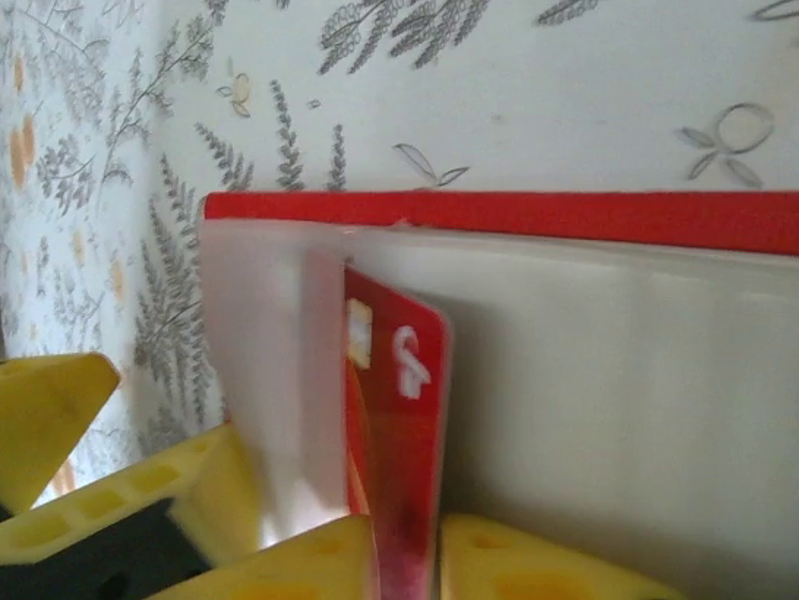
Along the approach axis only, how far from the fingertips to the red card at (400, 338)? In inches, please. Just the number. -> 0.6
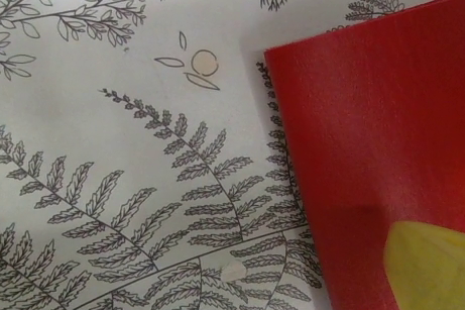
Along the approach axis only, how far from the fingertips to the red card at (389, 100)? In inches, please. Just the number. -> 0.9
